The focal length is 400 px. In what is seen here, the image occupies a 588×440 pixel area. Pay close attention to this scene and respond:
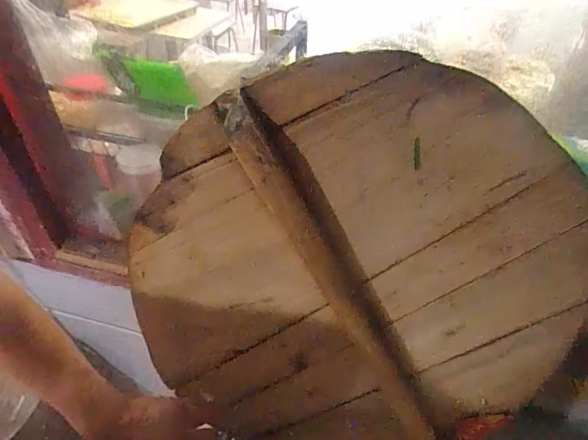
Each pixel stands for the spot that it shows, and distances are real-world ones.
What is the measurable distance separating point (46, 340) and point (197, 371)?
0.610 ft

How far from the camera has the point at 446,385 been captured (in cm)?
50.5

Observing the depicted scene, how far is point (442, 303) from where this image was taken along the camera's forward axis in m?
0.472

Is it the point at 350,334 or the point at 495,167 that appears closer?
the point at 495,167

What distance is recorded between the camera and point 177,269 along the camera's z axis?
0.489 meters

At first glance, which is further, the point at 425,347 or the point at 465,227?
the point at 425,347

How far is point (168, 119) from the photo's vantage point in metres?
0.683

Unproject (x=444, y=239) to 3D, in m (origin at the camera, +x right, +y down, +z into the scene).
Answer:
(0.170, 0.023, 0.442)

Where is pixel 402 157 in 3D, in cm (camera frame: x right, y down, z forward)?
(11.2, -6.3, 41.2)

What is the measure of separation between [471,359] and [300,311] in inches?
8.95

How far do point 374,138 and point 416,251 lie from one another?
13.9 cm

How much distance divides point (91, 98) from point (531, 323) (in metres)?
0.751

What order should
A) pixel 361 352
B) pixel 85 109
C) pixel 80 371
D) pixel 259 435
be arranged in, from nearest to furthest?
1. pixel 80 371
2. pixel 361 352
3. pixel 259 435
4. pixel 85 109

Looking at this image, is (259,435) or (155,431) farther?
(259,435)

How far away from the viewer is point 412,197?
1.403 feet

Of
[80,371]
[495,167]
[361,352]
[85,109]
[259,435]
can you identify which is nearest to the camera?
[495,167]

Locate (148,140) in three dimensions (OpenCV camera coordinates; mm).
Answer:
(-252, -135, 729)

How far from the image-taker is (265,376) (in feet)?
1.783

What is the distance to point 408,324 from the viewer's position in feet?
1.589

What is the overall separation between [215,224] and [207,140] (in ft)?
0.322

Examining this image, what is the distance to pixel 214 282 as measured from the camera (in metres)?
0.493

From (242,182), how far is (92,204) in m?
0.419

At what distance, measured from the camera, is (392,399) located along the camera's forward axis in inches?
20.77
